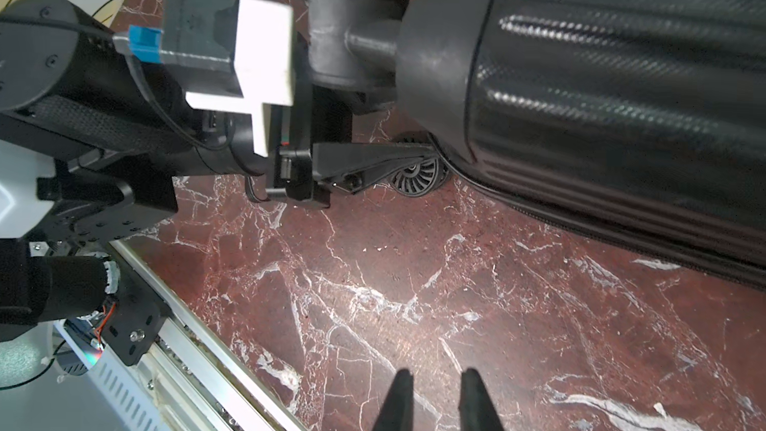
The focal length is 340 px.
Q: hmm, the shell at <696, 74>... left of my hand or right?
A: right
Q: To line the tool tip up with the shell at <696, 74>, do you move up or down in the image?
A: up
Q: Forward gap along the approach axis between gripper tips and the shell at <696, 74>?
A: 0.9 inches
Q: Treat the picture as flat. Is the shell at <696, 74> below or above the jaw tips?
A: above
